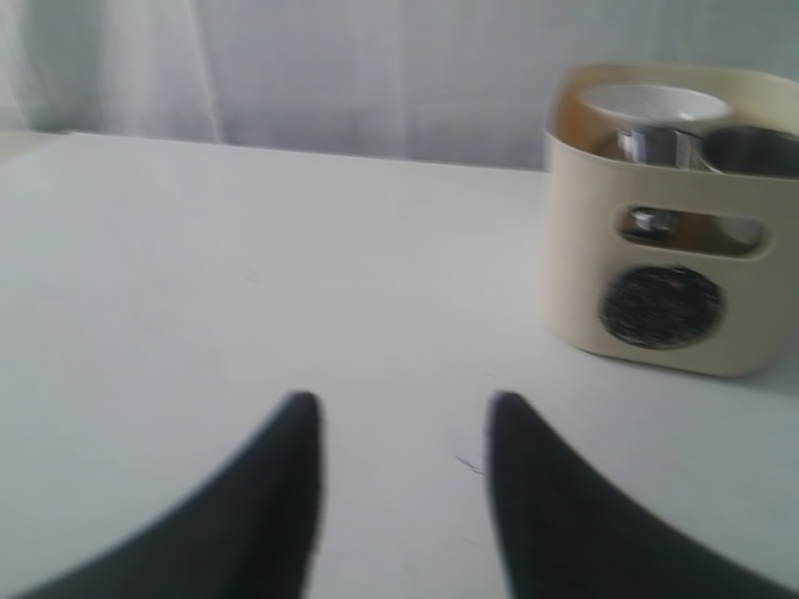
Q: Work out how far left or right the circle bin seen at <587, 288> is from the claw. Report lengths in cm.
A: I'd say 11.9cm to the right.
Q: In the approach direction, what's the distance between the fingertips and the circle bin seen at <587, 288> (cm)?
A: 26.3cm or so.
